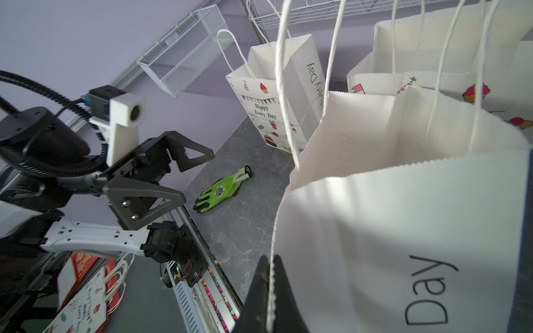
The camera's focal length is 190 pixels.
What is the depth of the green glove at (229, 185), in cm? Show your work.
True size ≈ 23.3 cm
Opposite edges: (194, 205), (251, 174)
Size in the image = √((251 − 194)² + (205 − 174)²) = 65 px
Depth = focal length × true size ÷ size in the image = 190 × 23.3 ÷ 65 = 68.1 cm
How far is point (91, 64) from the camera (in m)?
0.533
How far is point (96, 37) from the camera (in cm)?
52.2
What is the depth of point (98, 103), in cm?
20.7
